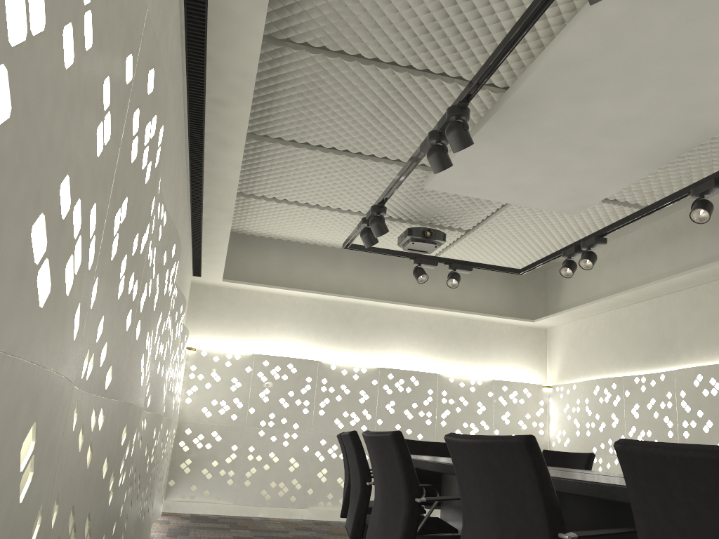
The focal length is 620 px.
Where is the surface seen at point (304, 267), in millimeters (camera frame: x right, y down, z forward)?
(-545, -17, 6152)

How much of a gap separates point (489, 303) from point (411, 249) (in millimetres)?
1801

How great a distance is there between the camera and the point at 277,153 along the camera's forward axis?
412 centimetres

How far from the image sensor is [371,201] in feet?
15.7

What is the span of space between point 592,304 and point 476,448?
4.24 m

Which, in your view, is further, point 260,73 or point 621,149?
point 260,73

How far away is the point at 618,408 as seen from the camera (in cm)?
521

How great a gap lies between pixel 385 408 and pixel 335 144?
2.90 m

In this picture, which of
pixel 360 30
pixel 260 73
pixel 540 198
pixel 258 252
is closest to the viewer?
pixel 360 30

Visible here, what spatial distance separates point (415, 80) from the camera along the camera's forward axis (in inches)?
124

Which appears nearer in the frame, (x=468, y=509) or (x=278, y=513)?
(x=468, y=509)

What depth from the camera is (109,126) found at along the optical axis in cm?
93

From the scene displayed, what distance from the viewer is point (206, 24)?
6.89 ft

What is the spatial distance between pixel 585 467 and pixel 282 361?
9.40 ft

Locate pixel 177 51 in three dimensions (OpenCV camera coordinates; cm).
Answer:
(-63, -75, 214)

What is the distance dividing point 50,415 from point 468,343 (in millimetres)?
5878

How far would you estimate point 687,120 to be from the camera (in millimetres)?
2687

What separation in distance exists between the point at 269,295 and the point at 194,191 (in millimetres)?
2508

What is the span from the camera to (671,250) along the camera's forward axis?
4.96m

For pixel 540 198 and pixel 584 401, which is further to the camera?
pixel 584 401

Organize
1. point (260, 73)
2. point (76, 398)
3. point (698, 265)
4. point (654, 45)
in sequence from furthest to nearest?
point (698, 265) > point (260, 73) > point (654, 45) > point (76, 398)

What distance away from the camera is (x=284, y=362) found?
5.72 meters

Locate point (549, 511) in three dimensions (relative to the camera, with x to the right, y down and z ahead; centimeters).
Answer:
(43, 55, 142)
